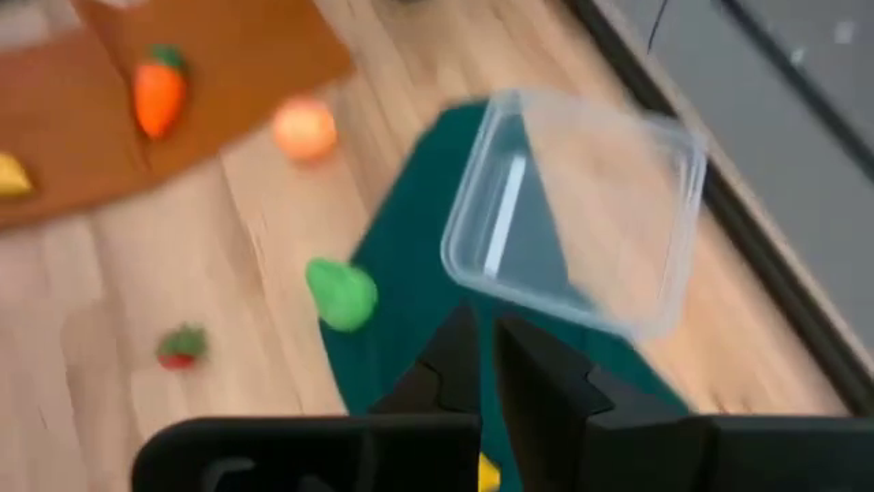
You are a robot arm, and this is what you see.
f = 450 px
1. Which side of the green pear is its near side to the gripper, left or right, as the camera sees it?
Right.
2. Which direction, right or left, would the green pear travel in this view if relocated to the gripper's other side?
Right.
